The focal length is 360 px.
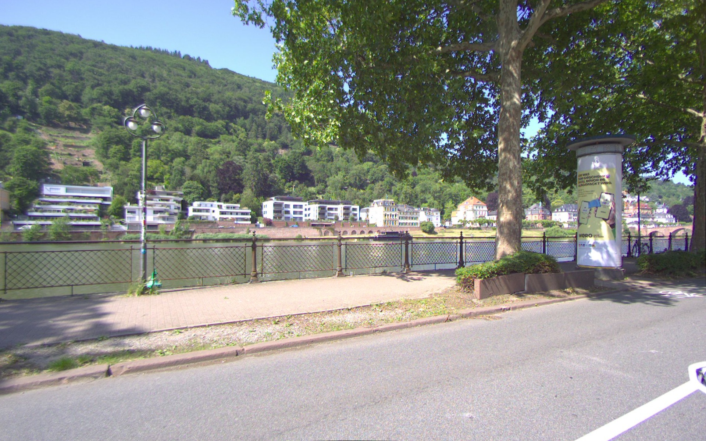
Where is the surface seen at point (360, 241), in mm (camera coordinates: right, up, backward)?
(159, -532, -11027)

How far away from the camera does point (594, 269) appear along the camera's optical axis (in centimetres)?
1131

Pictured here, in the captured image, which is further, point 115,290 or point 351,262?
point 351,262

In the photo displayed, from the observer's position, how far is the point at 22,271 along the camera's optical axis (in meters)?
7.11

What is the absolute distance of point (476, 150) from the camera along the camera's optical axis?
18026 millimetres

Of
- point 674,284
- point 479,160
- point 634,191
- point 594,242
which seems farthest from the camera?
point 634,191

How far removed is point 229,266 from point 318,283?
2273 millimetres

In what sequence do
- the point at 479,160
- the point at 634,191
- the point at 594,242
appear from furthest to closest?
1. the point at 634,191
2. the point at 479,160
3. the point at 594,242

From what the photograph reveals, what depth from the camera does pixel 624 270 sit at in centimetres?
1240

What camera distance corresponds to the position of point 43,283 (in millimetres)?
7335

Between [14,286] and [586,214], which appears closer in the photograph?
[14,286]

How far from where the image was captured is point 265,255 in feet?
31.4

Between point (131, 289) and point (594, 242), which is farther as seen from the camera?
point (594, 242)

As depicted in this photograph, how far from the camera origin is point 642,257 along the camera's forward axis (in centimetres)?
1238

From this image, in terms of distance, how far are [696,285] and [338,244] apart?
31.7 feet

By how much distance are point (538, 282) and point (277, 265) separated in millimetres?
6599

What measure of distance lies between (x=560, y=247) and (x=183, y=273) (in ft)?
51.5

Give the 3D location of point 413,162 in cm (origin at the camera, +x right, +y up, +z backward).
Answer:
(277, 283, -1746)

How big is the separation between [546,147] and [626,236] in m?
6.25

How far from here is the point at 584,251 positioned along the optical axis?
11.6 metres

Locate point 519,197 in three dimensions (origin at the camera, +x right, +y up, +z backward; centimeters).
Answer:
(429, 64, -950)

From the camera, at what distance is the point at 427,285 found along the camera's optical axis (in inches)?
342

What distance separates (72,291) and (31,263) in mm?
897
